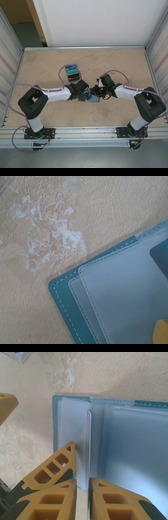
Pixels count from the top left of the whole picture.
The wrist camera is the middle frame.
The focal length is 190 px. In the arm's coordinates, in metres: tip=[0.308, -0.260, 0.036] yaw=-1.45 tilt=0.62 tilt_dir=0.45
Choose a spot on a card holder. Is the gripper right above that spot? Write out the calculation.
Card holder: pixel (123, 306)
Where the gripper would land: (66, 323)
Error right in the image: about 0.032 m
Error up in the image: about 0.011 m
Image right, in the arm's axes = (cos(yaw), sin(yaw)) = (cos(-1.45), sin(-1.45)) = (0.121, -0.993)
Image up, in the arm's axes = (-sin(yaw), cos(yaw)) = (0.993, 0.121)
Move = error right * image right + error up * image up = 0.032 * (0.121, -0.993) + 0.011 * (0.993, 0.121) = (0.015, -0.030) m
Target = tip + move = (0.308, -0.260) + (0.015, -0.030) = (0.323, -0.290) m
Distance to move = sqrt(0.015^2 + (-0.030)^2) = 0.034 m
Lined up (within 0.02 m)? 0.034 >= 0.02, so no
